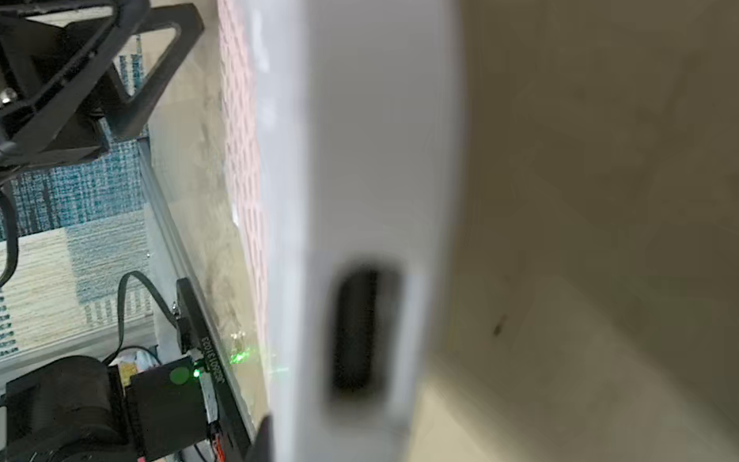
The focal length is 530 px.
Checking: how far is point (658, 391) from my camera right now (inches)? Around 4 inches.
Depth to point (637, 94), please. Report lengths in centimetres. About 9 centimetres from the camera.
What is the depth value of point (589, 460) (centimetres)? Somewhere near 13 centimetres.
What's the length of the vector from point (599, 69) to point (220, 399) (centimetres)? Straight line: 40 centimetres.
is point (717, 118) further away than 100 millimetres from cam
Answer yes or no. no
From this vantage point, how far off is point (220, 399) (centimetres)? It's about 43 centimetres away.
